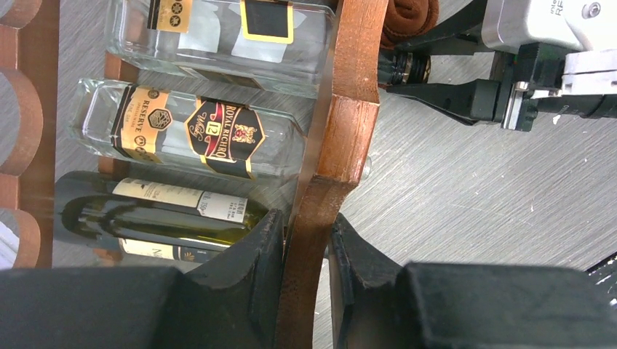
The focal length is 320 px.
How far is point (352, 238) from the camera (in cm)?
10.1
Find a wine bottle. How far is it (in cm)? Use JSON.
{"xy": [200, 134], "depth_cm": 27.5}
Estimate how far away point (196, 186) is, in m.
0.370
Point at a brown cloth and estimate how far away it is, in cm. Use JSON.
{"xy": [412, 14], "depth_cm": 29.1}
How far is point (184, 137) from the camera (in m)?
0.273
